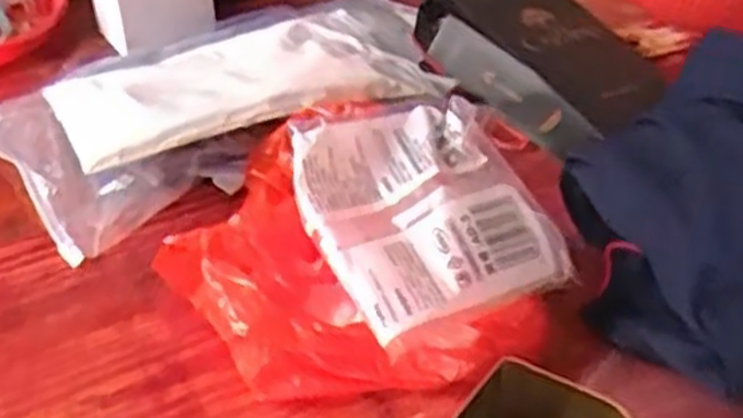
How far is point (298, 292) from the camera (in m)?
0.632
